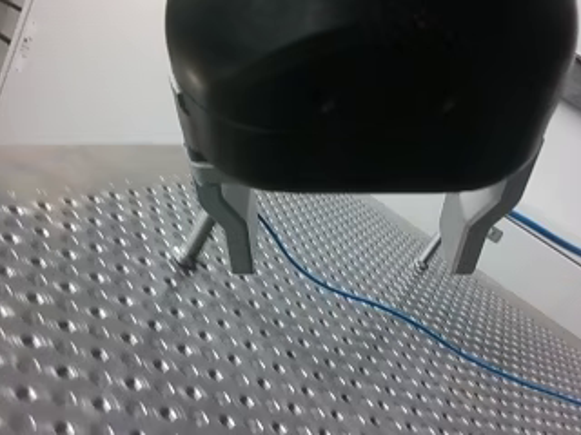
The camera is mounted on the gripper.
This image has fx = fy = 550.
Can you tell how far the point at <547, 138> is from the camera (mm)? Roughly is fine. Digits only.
1311
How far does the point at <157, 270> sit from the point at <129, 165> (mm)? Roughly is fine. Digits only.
137
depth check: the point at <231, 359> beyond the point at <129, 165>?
no
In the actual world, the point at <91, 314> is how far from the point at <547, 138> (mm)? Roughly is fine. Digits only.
1286
